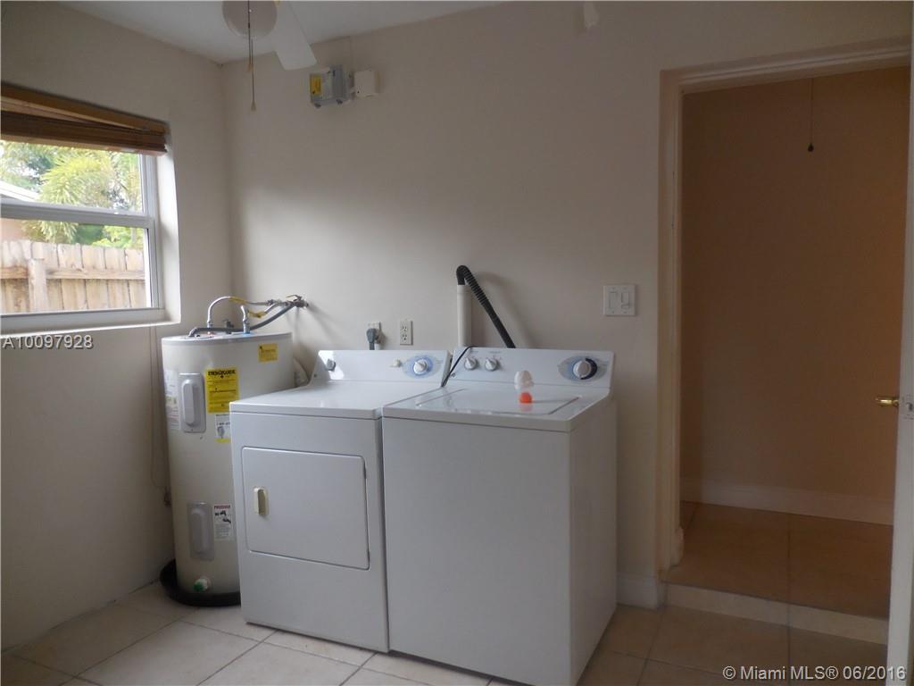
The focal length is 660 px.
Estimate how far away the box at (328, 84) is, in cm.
314.5
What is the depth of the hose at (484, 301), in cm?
288.8
